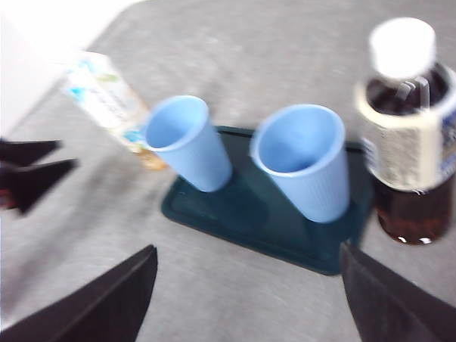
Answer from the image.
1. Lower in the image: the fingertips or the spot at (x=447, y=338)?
The spot at (x=447, y=338) is lower in the image.
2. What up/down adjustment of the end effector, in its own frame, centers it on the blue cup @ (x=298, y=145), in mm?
The up/down move of the end effector in its own frame that lines it up with the blue cup @ (x=298, y=145) is 30 mm down.
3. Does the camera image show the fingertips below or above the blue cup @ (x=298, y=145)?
The fingertips appear below the blue cup @ (x=298, y=145) in the camera image.
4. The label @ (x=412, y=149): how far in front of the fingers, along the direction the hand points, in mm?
105 mm in the pointing direction.
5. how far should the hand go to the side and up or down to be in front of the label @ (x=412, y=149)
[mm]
Needs 104 mm right and 7 mm up to point at the label @ (x=412, y=149).
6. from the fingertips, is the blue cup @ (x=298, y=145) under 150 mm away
No
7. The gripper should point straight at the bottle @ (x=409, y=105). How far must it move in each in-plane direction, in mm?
Translate 95 mm right and 36 mm up.
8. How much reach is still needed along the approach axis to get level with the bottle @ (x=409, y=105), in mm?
99 mm from the fingertips.
